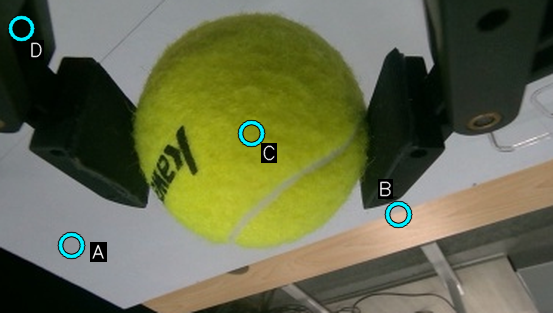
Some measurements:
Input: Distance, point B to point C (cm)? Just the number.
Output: 35.8
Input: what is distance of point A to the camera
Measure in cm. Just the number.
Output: 46.0
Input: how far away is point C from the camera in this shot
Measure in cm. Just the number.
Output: 7.7
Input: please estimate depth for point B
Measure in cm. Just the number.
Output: 39.0
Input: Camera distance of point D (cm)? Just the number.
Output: 6.7
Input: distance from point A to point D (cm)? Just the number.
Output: 48.8
